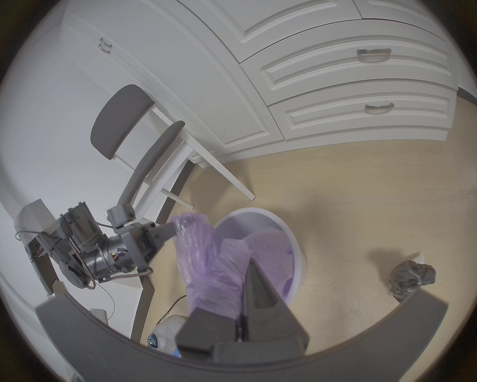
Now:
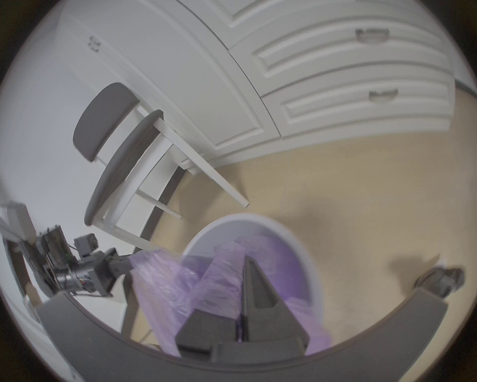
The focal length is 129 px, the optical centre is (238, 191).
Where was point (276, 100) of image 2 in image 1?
[281, 109]
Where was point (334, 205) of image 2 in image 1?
[326, 202]
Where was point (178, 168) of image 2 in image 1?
[188, 161]
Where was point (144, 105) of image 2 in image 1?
[159, 107]
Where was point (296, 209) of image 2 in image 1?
[294, 204]
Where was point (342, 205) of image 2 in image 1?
[332, 202]
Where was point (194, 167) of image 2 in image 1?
[204, 162]
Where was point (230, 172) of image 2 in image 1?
[238, 168]
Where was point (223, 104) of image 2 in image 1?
[234, 110]
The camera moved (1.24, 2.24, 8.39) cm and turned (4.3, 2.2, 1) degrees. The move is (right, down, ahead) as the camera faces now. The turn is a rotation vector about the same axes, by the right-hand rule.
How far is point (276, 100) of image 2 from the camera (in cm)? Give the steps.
In image 1: (281, 109)
Lens distortion: too large to triangulate
Depth by eye ≈ 36.7 cm
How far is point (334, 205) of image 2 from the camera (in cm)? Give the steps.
In image 1: (326, 202)
Lens distortion: too large to triangulate
Depth by eye ≈ 31.4 cm
